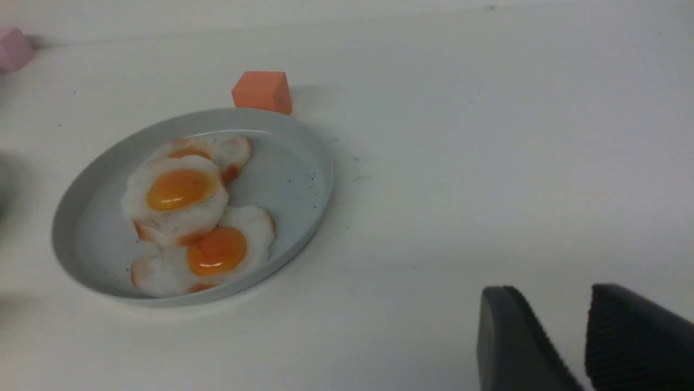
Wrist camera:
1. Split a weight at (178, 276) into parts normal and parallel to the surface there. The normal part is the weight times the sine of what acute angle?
85°
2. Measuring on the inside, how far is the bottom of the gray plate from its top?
1.6 cm
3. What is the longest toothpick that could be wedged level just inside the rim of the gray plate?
16.8 cm
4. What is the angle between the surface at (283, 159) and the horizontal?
1°
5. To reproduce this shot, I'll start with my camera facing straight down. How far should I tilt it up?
47°
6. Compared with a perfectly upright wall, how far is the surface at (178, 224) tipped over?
85°
